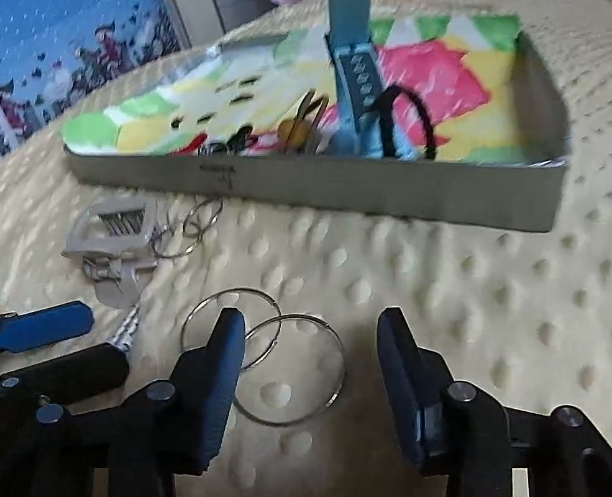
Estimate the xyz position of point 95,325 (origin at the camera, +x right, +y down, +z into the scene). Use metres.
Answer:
(-0.111, 0.043, 0.177)

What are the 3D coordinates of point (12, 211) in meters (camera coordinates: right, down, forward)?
(-0.265, -0.028, 0.269)

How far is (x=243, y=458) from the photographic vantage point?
0.11 metres

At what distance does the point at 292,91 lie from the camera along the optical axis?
315 millimetres

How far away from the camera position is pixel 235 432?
0.389 feet

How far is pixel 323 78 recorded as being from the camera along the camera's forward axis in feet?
1.05

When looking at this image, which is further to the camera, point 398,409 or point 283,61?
point 283,61

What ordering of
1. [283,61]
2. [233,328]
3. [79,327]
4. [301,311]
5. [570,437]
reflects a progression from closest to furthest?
1. [570,437]
2. [233,328]
3. [301,311]
4. [79,327]
5. [283,61]

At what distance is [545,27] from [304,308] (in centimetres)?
48.0

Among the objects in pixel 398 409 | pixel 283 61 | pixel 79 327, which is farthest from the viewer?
pixel 283 61

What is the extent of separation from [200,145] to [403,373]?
9.16 inches

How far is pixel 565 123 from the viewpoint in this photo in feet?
0.46

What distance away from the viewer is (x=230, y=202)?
0.21m

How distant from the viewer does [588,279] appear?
0.381 feet

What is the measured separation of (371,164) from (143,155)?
0.453 feet

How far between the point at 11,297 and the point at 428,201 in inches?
10.41

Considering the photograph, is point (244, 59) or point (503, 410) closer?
point (503, 410)

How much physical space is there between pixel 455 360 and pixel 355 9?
0.15m

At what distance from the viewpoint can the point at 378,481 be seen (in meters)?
0.10

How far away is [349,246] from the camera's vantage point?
0.543 feet

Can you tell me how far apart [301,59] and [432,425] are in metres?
0.37

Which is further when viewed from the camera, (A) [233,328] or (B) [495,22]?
(B) [495,22]

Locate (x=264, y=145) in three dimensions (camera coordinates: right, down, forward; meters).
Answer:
(-0.027, -0.068, 0.246)
